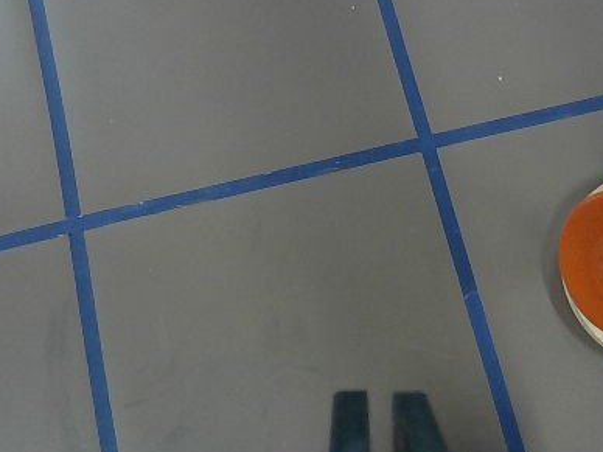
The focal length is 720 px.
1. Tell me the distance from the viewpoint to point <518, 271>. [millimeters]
457 millimeters
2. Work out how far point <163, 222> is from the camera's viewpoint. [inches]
18.6 inches
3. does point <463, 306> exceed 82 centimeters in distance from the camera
no
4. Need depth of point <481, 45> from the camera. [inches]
19.0 inches
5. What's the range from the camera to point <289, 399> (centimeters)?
45.0 centimeters
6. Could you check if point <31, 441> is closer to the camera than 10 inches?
no
